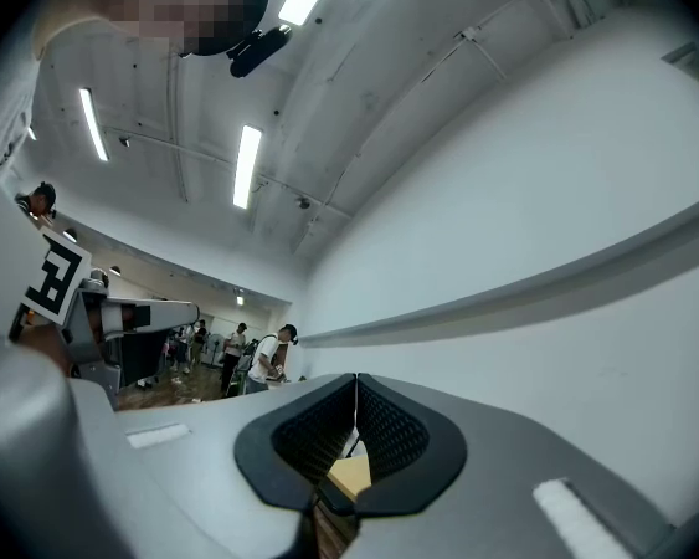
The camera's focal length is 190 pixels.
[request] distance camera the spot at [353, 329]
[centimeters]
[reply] Depth: 171.4 cm.
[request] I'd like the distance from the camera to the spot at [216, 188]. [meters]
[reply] 2.729 m from the camera.
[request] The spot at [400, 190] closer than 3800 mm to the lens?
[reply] yes
